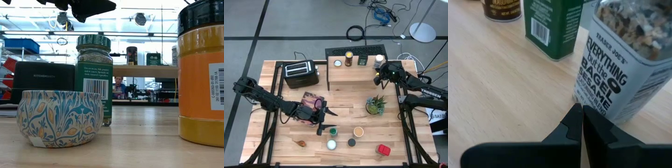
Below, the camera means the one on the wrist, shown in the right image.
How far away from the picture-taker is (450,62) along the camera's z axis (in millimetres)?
147

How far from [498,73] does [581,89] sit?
0.264 feet

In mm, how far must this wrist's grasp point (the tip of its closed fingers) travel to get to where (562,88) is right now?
37

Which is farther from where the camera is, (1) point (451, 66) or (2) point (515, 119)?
(1) point (451, 66)

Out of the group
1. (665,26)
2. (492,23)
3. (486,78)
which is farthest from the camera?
(492,23)

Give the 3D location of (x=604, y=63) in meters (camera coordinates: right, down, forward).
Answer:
(0.024, -0.011, 0.080)

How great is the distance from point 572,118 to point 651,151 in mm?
48

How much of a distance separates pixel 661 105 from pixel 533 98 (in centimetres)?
11.8

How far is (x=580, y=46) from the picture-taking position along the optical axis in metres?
0.185

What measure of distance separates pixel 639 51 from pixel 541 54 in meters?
0.121

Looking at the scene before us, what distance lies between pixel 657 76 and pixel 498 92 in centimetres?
11.6

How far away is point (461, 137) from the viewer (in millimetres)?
104

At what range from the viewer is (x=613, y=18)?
0.216 ft

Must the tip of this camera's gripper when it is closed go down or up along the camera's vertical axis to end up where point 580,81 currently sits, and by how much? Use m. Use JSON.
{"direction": "up", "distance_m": 0.021}

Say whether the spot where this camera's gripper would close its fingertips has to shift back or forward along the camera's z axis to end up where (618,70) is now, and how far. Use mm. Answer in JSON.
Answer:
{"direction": "back", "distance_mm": 36}

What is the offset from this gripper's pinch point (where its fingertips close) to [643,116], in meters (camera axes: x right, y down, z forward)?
(0.056, 0.009, 0.018)

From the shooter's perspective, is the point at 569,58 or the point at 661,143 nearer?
the point at 661,143

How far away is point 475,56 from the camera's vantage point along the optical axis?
0.156 meters

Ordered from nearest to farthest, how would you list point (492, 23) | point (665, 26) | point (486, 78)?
point (665, 26)
point (486, 78)
point (492, 23)

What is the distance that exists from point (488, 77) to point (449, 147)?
6.1 centimetres

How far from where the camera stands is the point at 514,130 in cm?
11.0

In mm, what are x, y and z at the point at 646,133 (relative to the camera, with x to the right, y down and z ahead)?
(70, 40, 116)

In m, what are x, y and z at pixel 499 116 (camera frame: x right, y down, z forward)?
(-0.046, 0.024, 0.116)

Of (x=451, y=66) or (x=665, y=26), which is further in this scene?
(x=451, y=66)

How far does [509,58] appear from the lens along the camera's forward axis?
15.9 cm

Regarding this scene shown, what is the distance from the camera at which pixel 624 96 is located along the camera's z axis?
7.6 centimetres

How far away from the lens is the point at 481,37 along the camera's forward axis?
0.579ft
